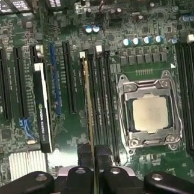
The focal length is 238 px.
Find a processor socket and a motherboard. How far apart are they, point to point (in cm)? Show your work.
Processor socket: at (149, 112), depth ≈ 29.5 cm
Motherboard: at (8, 36), depth ≈ 30.0 cm
Offset across the image ≈ 20.1 cm
Depth offset = 30.0 - 29.5 = 0.5 cm
Distance = √(offset across the image² + depth offset²) = √(20.1² + 0.5²) = 20.1 cm
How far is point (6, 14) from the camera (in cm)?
29.8
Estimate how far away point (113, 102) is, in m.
0.30
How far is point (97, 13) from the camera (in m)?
0.30
